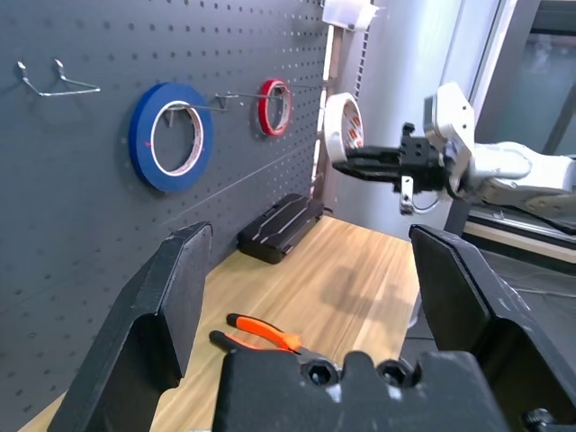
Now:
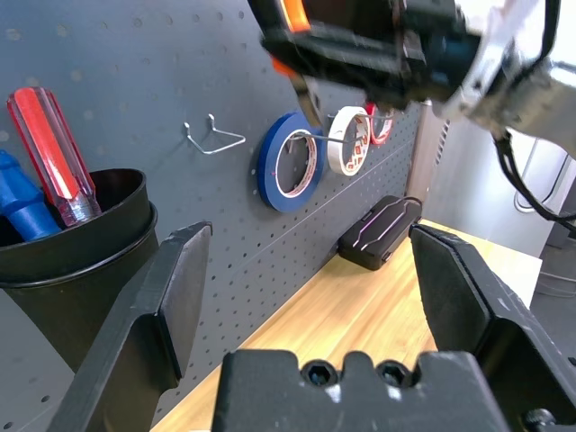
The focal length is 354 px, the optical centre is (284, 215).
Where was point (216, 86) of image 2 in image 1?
[64, 28]
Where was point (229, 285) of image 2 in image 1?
[99, 273]
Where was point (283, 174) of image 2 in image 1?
[162, 148]
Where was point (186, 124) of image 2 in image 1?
[21, 64]
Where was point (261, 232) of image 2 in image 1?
[139, 214]
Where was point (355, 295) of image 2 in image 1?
[254, 288]
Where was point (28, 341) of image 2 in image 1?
out of view
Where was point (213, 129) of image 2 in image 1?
[62, 77]
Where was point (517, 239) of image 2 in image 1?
hidden
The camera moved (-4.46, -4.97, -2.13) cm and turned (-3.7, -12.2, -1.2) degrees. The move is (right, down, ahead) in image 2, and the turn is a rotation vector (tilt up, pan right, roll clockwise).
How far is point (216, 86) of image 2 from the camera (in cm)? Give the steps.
Same point in image 1: (64, 28)
Lens distortion: small
Without the rotation = (64, 28) rotated by (3.7, 12.2, 1.2) degrees = (156, 15)
Parallax in y = 15 - 86 = -71 px
Pixels from centre = 15 - 215 = -200 px
Depth = (focal length × move down - pixels from centre × move ahead) / parallax = (354 × (-4.97) - (-200) × (-2.13)) / (-71) = (-1759.38 - 426) / (-71) = -2185.38 / (-71) = 30.8 cm
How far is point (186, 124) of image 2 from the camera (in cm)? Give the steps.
Same point in image 1: (21, 64)
Lens distortion: small
Without the rotation = (21, 64) rotated by (3.7, 12.2, 1.2) degrees = (121, 52)
Parallax in y = 52 - 124 = -72 px
Pixels from centre = 52 - 215 = -163 px
Depth = (focal length × move down - pixels from centre × move ahead) / parallax = (354 × (-4.97) - (-163) × (-2.13)) / (-72) = (-1759.38 - 347.19) / (-72) = -2106.57 / (-72) = 29.3 cm
